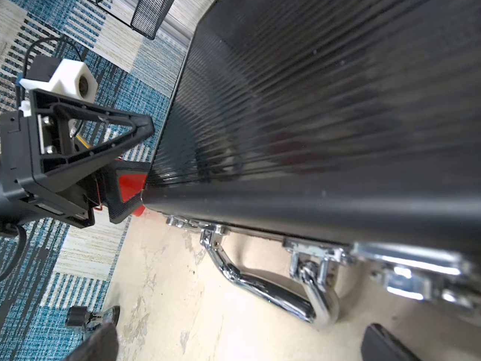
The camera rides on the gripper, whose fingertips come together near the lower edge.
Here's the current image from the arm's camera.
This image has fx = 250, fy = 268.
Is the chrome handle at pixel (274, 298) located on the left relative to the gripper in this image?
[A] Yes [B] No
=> B
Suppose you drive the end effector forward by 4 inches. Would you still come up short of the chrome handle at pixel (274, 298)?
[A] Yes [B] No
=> B
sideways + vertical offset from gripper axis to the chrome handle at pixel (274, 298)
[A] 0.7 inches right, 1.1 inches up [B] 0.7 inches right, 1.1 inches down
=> B
